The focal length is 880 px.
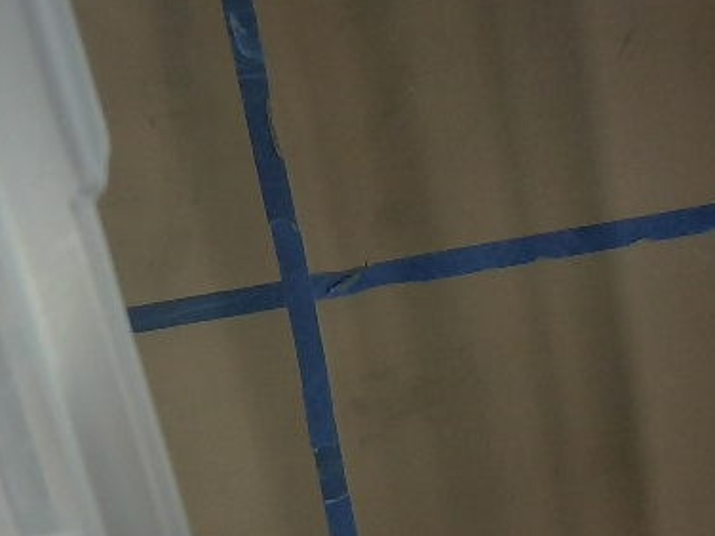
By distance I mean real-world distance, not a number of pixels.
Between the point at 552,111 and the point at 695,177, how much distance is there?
0.182ft

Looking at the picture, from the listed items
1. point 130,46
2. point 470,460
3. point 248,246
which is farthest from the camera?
point 470,460

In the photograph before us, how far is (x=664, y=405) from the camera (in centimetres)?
33.3

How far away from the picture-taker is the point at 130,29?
0.28 metres

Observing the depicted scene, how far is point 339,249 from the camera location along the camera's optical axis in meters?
0.31

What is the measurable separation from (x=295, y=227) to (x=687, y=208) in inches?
5.35

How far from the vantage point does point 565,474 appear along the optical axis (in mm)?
339

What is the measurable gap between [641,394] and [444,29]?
0.497 ft

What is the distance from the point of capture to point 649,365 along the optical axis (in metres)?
0.33

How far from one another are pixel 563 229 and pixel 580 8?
74 mm

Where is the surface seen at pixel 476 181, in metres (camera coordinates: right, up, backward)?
(0.041, 0.030, -0.306)

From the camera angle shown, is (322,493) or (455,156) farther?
(322,493)

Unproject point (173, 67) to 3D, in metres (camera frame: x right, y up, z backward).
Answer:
(-0.061, 0.066, -0.289)

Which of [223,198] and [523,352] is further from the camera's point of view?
[523,352]

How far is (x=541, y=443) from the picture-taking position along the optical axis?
335 mm

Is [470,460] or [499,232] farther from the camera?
[470,460]

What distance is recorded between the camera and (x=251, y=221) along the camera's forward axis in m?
0.30

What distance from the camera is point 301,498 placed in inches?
13.24

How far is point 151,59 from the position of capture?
28.8 cm

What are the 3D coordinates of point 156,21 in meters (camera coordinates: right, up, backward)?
(-0.066, 0.080, -0.285)

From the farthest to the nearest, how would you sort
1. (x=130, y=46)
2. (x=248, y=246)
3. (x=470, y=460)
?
1. (x=470, y=460)
2. (x=248, y=246)
3. (x=130, y=46)

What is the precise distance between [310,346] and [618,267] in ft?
0.37

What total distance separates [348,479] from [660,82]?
0.18m
